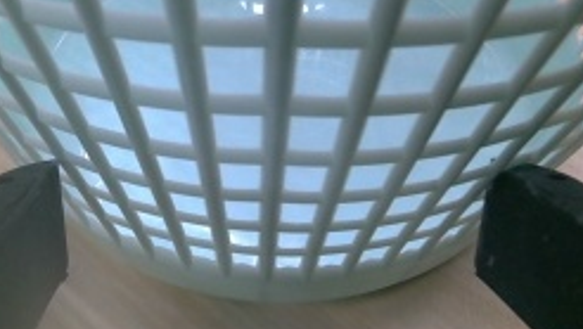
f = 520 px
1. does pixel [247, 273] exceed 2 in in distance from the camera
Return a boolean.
true
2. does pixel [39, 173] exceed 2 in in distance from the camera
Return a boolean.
true
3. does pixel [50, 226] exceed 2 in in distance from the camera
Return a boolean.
true
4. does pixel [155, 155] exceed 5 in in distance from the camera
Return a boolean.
false
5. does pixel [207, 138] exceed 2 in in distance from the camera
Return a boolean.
true
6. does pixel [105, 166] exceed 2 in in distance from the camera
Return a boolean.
true
